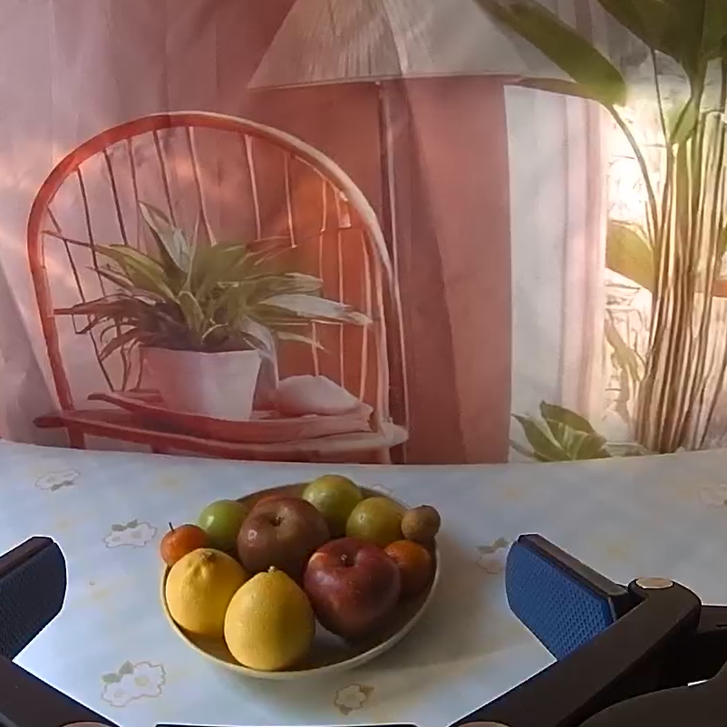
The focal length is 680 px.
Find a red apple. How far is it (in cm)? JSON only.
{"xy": [350, 581], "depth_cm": 39.8}
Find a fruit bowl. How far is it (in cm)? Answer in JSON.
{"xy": [329, 654], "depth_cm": 40.4}
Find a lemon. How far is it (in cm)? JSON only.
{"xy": [269, 614], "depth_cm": 38.3}
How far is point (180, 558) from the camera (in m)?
0.463
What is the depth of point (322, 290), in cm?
65.1
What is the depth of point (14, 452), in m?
0.714
